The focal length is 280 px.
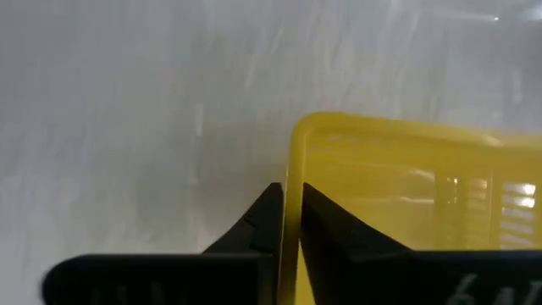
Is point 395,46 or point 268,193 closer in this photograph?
point 268,193

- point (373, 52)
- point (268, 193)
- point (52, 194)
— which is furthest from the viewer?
point (373, 52)

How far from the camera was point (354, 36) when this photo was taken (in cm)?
15.5

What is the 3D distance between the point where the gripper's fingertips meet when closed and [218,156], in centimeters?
5.6

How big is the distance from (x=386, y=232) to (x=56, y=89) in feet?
0.632

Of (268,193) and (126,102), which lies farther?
(126,102)

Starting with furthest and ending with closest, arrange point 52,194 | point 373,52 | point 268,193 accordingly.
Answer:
point 373,52
point 52,194
point 268,193

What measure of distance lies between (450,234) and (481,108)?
7.9cm

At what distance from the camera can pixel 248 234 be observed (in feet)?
0.211

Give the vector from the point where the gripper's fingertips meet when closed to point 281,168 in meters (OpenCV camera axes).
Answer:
(-0.004, -0.010, 0.042)

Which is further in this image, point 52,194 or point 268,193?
point 52,194

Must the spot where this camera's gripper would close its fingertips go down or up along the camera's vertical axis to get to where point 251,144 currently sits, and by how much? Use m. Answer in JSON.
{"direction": "up", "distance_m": 0.023}

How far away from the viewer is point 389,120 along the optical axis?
155 millimetres

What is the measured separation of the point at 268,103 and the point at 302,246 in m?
0.082

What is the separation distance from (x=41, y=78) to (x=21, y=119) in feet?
0.073

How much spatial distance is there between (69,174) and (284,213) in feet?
0.385

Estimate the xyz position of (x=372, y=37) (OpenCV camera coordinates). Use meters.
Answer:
(0.059, -0.066, 0.157)

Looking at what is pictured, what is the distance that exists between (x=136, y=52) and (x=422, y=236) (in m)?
0.190

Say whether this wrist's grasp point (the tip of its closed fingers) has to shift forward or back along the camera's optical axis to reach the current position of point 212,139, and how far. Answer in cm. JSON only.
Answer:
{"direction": "forward", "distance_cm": 3.7}

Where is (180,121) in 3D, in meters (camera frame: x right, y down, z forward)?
(-0.046, -0.016, 0.144)

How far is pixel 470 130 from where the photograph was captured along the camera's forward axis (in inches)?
6.46

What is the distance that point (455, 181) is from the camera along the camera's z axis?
16.2cm

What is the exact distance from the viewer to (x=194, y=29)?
14.5 centimetres

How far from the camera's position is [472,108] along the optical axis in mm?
165

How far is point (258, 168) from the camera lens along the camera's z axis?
0.149 metres

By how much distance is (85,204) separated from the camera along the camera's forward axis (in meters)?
0.139

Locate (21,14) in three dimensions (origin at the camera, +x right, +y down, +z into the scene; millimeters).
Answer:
(-122, -68, 134)
